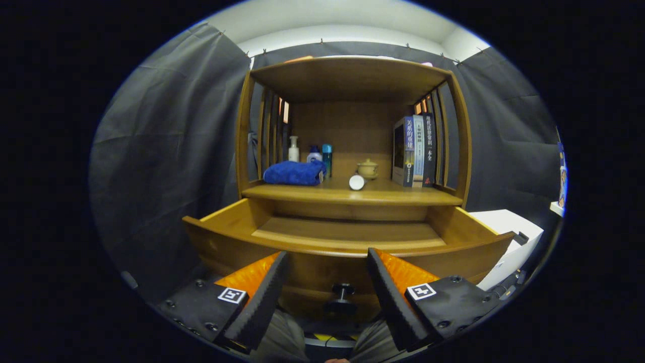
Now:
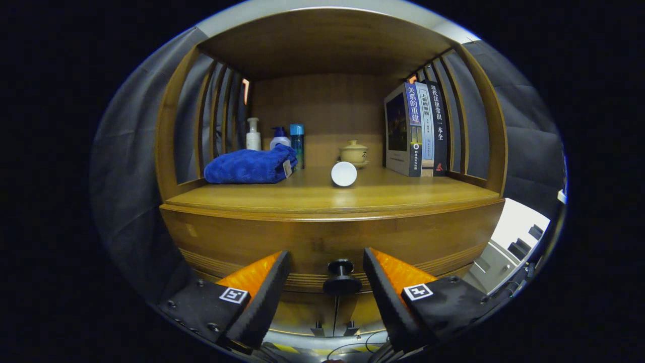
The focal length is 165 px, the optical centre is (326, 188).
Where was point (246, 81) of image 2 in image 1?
[286, 104]
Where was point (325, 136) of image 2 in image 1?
[347, 154]
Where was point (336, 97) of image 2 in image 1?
[357, 122]
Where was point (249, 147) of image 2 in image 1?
[290, 159]
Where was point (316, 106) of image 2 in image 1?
[341, 129]
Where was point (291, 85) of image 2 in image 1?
[321, 110]
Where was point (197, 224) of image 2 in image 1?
[268, 207]
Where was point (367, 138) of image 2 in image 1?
[379, 157]
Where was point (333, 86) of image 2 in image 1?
[355, 112]
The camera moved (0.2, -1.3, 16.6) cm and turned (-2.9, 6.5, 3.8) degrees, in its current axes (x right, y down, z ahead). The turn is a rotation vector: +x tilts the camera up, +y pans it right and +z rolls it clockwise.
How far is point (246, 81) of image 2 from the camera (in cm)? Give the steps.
Match in image 1: (286, 104)
Lens distortion: too large to triangulate
Estimated depth ≈ 41.5 cm
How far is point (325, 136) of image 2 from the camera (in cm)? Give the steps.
Match in image 1: (347, 154)
Lens distortion: too large to triangulate
Estimated depth ≈ 51.4 cm
